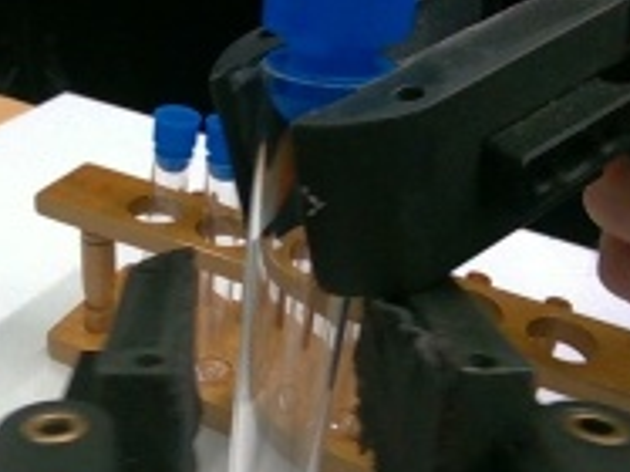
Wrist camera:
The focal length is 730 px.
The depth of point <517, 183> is 8 cm.
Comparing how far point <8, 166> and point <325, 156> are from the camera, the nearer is point <325, 156>.
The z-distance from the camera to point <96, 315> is 31 cm.
